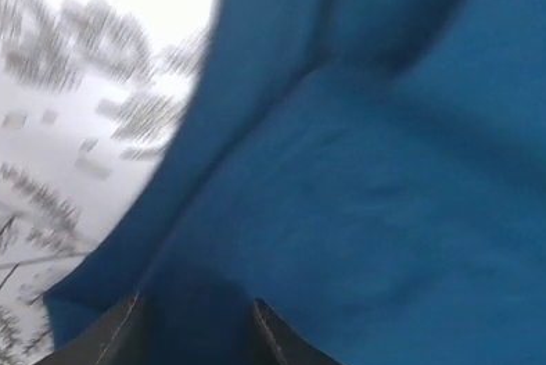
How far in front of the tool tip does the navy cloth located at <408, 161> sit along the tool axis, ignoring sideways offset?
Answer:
About 29 mm
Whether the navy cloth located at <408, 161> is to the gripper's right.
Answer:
Yes
